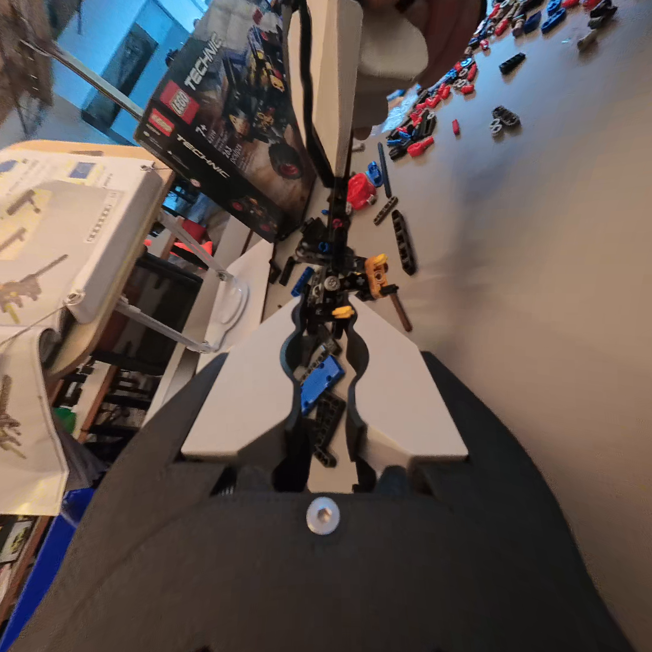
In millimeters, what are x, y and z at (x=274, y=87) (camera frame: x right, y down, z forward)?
(-68, -312, 358)

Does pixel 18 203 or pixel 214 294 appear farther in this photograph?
pixel 214 294

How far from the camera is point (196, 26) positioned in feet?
0.952

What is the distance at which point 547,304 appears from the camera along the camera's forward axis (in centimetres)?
14.9

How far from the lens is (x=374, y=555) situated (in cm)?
4.4

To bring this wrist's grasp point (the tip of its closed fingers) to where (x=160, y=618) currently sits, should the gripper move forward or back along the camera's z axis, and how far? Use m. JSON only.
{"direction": "back", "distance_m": 0.113}

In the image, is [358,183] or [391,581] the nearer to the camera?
[391,581]

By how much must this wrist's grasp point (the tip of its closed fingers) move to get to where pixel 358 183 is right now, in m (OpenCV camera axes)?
(0.035, -0.137, 0.142)

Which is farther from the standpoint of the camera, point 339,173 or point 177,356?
point 177,356

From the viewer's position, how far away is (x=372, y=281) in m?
0.153

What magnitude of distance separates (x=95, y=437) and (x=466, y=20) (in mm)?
2326

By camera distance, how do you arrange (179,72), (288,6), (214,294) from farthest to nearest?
(214,294) → (179,72) → (288,6)

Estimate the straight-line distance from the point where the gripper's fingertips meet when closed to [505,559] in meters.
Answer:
0.123

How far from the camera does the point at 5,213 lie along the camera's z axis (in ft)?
0.986

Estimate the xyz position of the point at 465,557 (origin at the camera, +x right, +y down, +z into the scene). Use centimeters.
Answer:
(2.3, 3.7, 4.4)

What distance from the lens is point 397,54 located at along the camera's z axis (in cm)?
13.2

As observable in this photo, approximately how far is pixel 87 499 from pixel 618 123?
0.546 meters

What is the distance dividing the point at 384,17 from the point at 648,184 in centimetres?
15.4

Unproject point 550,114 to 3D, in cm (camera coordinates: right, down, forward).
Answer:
(15.4, -14.5, 18.7)

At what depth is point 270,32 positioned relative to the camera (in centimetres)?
36.1

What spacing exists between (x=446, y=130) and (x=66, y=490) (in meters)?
0.503

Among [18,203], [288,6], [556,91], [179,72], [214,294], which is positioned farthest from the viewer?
[214,294]

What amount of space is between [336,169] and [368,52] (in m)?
0.051

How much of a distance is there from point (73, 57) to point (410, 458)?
7.544 meters

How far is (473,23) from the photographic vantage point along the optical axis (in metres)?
0.161

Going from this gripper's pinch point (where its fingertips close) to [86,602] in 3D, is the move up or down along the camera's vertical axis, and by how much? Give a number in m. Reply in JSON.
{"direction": "down", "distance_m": 0.056}

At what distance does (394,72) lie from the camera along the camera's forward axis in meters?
0.132
